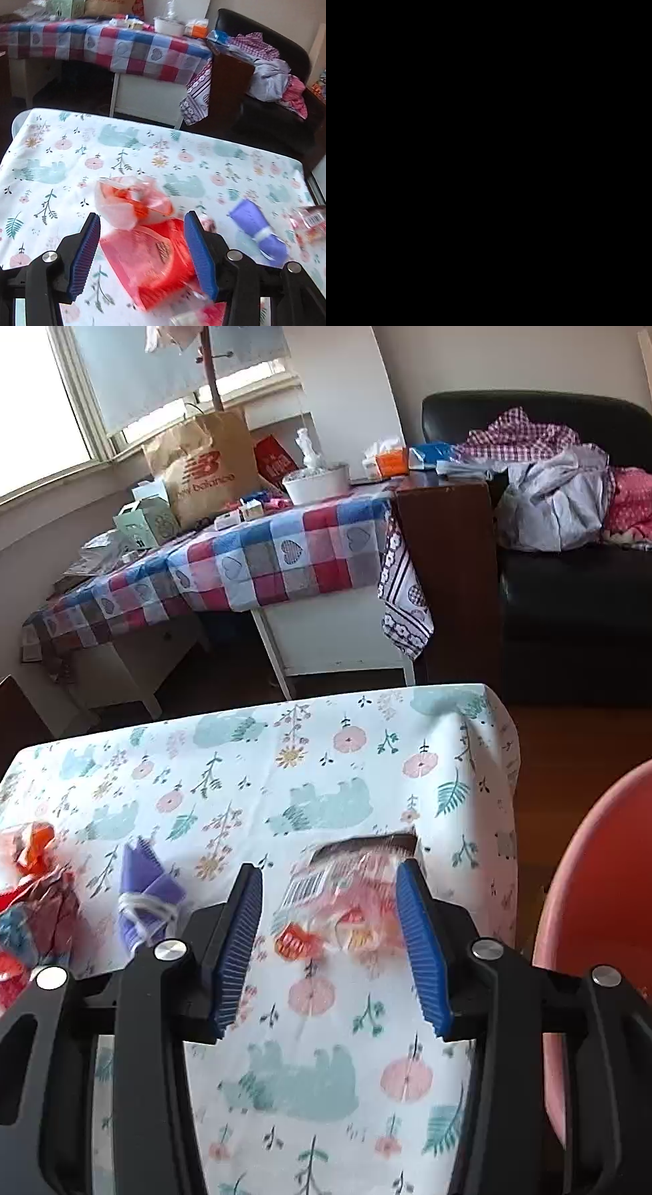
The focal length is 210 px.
The floral tablecloth located at (64, 171) and the crumpled orange-and-white bag located at (125, 206) are 10 centimeters apart.
Given point (155, 52) and the floral tablecloth located at (64, 171), the farther one from the lens is point (155, 52).
The range from the camera to point (3, 252) is 14 centimeters.
